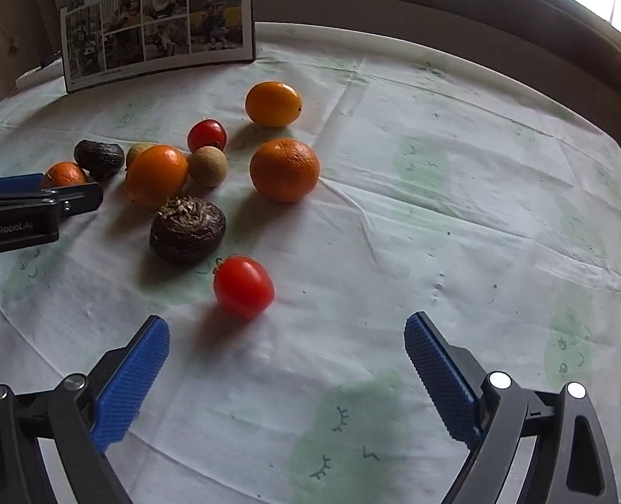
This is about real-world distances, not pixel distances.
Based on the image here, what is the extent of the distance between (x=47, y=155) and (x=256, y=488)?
33.1 centimetres

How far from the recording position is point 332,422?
0.372 feet

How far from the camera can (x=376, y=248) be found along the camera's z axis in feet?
0.54

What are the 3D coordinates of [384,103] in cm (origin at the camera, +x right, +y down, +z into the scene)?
(7.2, -13.9, 26.2)

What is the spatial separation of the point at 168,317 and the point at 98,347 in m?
0.04

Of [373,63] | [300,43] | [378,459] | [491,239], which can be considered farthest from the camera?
[300,43]

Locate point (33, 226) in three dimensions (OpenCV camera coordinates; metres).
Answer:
(-0.129, -0.009, 0.101)

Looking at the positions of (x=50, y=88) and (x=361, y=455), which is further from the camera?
(x=50, y=88)

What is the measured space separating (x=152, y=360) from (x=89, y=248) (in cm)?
10.8

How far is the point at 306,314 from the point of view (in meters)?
0.14

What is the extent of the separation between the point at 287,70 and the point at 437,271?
0.891ft

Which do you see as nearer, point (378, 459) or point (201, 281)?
point (378, 459)

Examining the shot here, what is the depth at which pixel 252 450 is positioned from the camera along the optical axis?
10.5 cm

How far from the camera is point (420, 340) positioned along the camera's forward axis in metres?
0.10

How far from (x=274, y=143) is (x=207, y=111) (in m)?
0.12

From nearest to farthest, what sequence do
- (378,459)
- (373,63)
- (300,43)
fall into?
1. (378,459)
2. (373,63)
3. (300,43)

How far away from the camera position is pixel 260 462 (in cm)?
10.2

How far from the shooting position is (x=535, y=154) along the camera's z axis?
23.6 centimetres

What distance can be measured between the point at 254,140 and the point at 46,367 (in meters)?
0.21

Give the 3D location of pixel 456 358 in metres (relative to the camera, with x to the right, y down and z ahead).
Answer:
(0.045, 0.033, 0.083)

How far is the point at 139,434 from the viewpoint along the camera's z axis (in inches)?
4.01

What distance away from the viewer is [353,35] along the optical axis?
0.34 m

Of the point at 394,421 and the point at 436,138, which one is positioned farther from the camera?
the point at 436,138
